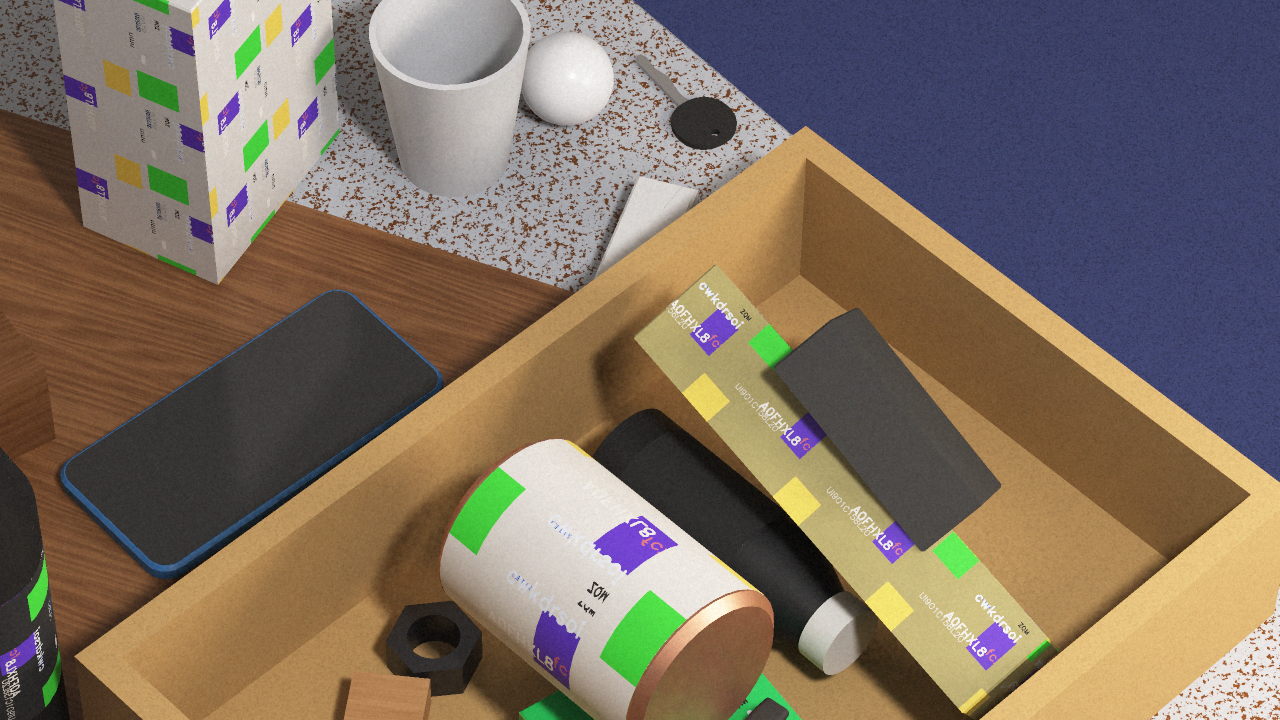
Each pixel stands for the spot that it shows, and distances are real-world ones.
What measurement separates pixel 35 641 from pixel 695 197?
374 mm

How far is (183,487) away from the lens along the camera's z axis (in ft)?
5.869

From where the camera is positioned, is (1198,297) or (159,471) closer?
(159,471)

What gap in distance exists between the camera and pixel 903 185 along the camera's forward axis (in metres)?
2.869

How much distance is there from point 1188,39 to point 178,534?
4.345 feet

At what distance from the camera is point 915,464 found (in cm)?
168.1

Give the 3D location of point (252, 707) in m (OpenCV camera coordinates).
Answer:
(-0.148, 0.133, 1.728)

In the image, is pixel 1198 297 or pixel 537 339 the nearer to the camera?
pixel 537 339

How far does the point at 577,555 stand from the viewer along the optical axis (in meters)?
1.639

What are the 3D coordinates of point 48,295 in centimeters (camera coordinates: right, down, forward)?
(-24.3, -2.7, 186.2)

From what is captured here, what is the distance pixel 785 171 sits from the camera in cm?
180.8

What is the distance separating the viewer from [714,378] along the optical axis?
1711 millimetres

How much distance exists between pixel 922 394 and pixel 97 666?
0.332m

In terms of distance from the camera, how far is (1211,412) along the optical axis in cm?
275.4

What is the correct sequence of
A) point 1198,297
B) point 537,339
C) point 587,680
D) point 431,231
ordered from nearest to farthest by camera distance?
point 587,680, point 537,339, point 431,231, point 1198,297

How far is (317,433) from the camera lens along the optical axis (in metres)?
1.807

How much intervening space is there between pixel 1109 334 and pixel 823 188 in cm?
100.1
